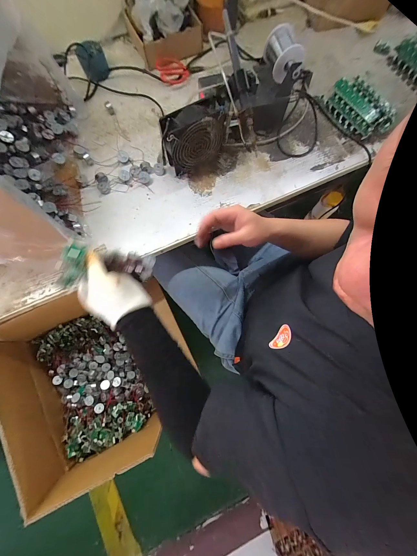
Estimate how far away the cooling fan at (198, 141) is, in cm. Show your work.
Endpoints: (192, 103), (192, 173)
Actual size ~ 15.0 cm
Size in pixels = 173 - 103 = 70 px
Focal length ~ 220 px
Depth = focal length * actual size / size in pixels = 220 * 15.0 / 70 = 47.1 cm
